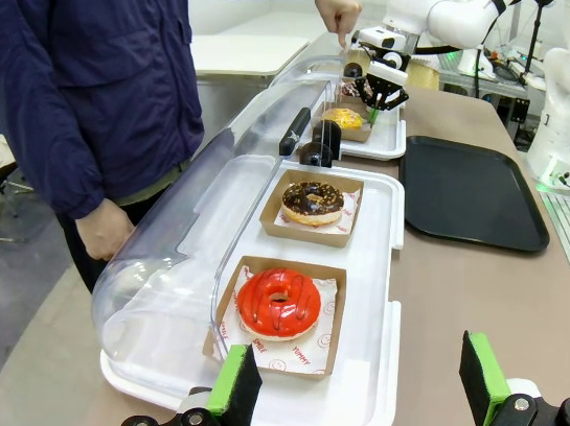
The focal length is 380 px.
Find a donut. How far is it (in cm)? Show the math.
Pixel: (279, 300)
Opposite edges: (240, 316), (318, 293)
Span in pixels = sqrt((318 - 240)**2 + (316 - 293)**2) = 81 px
True span ~ 9.2 cm
Depth = focal length * true span / span in pixels = 380 * 9.2 / 81 = 43.2 cm
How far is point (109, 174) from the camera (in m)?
0.559
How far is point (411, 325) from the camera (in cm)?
43.7
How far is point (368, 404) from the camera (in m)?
0.353
